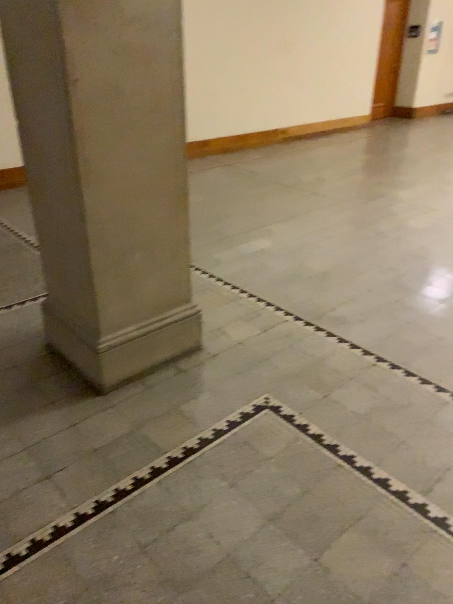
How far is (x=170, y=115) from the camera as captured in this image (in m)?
2.07

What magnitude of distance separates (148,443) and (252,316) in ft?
3.81

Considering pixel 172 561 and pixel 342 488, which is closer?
pixel 172 561

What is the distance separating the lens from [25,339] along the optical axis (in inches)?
108

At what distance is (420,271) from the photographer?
11.8 feet

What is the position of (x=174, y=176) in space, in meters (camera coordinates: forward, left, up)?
(2.20, 0.22, 0.52)

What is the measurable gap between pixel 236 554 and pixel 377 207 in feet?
12.8

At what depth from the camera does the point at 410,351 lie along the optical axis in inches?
105

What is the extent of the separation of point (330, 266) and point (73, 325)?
76.4 inches

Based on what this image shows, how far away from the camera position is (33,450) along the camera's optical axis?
6.61ft

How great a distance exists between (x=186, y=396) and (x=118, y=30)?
1.54 meters

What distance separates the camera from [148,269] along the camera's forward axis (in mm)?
2307

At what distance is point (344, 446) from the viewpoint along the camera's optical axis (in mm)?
2045

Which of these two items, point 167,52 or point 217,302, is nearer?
point 167,52

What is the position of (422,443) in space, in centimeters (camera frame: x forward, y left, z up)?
(206, -81, -61)

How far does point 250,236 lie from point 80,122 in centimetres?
243

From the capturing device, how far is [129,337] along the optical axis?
7.72 feet

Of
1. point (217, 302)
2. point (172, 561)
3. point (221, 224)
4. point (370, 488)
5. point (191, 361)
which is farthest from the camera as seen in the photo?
point (221, 224)

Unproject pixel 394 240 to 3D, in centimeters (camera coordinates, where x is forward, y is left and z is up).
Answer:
(413, -139, 45)

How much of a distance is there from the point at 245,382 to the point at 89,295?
85cm

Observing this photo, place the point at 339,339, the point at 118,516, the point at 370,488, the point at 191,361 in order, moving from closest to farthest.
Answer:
1. the point at 118,516
2. the point at 370,488
3. the point at 191,361
4. the point at 339,339

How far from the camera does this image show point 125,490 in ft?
6.01

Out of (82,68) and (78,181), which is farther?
(78,181)
